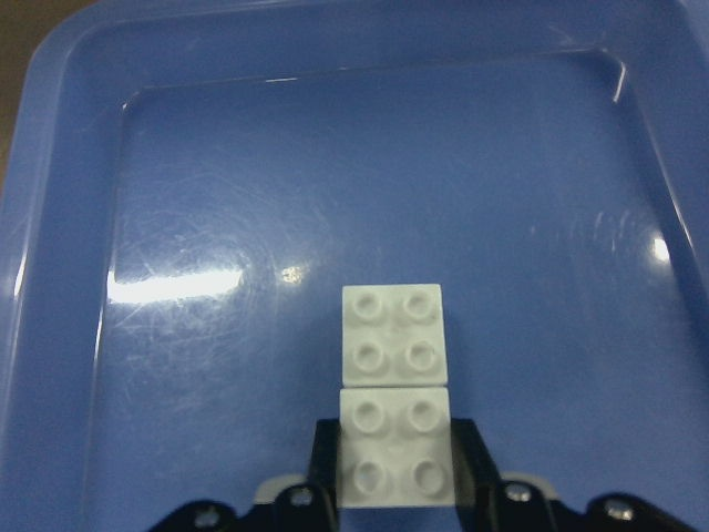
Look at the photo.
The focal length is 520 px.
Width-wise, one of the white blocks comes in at 31 mm.
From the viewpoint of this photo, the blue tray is 183 mm away.
